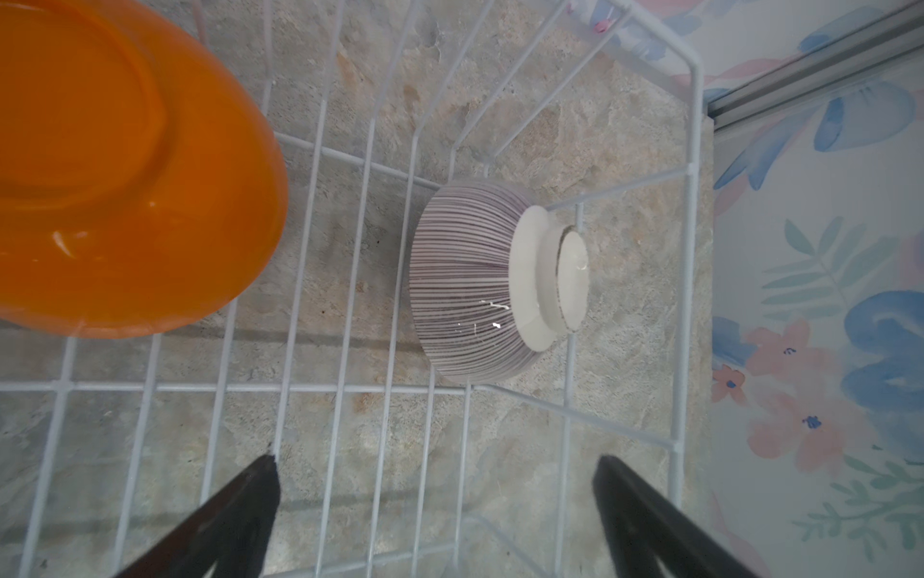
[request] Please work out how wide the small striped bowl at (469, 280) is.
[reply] about 3.7 in
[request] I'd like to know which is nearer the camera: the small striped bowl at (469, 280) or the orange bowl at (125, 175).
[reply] the orange bowl
